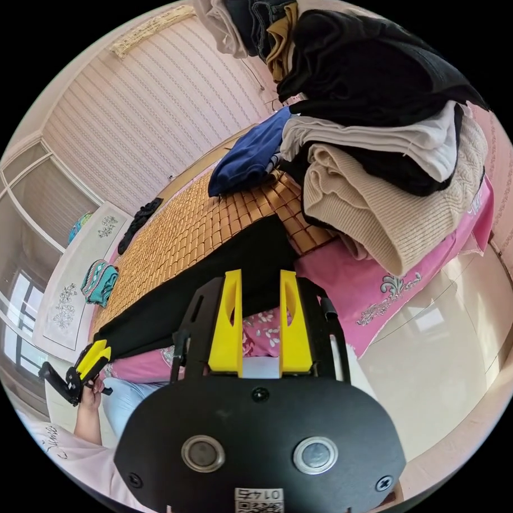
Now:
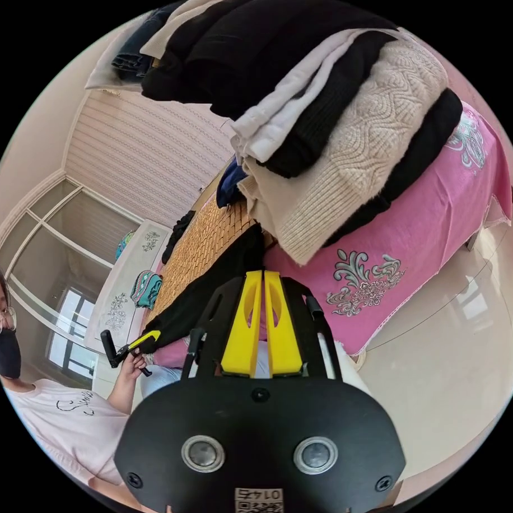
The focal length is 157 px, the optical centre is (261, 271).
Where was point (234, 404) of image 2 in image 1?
on the gripper
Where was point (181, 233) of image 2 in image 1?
[144, 221]
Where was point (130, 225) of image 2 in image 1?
[88, 206]
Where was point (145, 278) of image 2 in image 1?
[99, 269]
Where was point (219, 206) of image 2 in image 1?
[210, 195]
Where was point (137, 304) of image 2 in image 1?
[88, 300]
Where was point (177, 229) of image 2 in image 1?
[140, 217]
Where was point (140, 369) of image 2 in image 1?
[101, 392]
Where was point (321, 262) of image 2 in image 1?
[374, 275]
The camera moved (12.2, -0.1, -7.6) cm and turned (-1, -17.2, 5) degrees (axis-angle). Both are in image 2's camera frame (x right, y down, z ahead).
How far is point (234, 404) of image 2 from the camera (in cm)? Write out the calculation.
Match in image 1: it moves with the camera, so can't triangulate
Estimated depth ≈ 4.1 cm
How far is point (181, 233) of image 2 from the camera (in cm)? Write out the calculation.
Match in image 1: (144, 221)
Lens distortion: too large to triangulate
Estimated depth ≈ 140.0 cm
